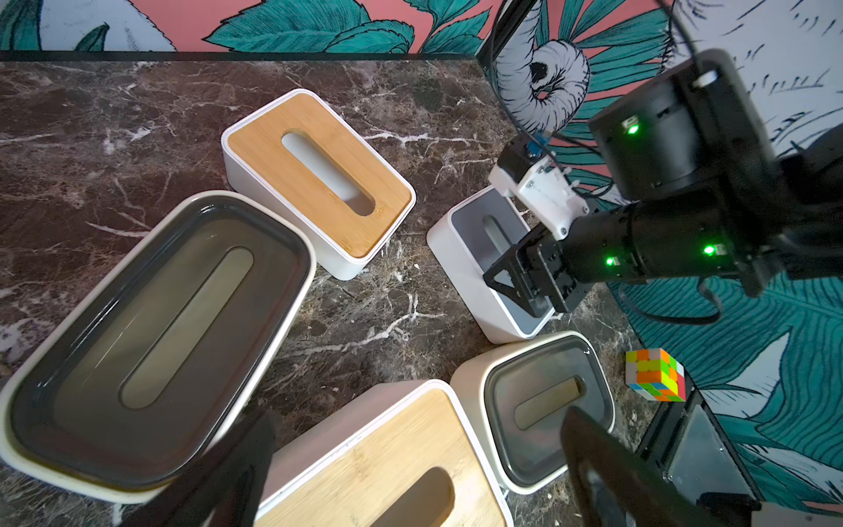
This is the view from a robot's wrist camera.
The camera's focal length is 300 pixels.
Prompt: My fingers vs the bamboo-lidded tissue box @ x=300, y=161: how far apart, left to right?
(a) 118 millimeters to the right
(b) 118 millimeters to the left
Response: b

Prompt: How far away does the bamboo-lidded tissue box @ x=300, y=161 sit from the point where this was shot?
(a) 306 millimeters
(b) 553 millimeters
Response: a

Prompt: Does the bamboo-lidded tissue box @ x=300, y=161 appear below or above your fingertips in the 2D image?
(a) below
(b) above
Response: b

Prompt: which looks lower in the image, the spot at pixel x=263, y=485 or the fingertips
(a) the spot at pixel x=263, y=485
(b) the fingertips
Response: a

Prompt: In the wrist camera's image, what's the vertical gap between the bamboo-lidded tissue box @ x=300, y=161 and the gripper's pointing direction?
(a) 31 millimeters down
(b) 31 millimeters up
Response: b

